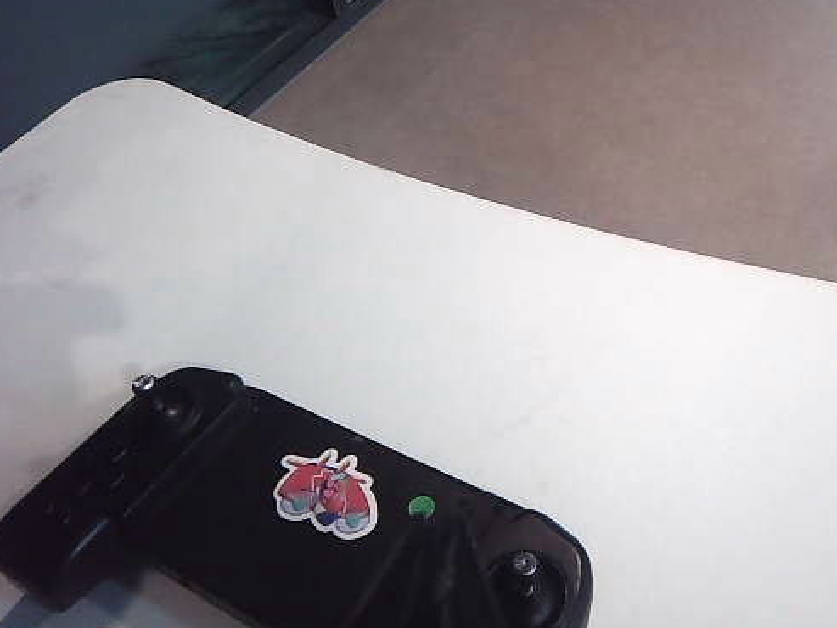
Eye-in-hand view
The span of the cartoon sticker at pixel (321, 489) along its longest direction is 4.2 cm.
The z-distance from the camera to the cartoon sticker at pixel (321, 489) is 31.1 cm.
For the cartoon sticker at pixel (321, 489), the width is 2.9 cm.
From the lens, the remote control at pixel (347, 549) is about 29.2 cm away.
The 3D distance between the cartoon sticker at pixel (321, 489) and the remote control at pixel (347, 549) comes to 2.9 cm.
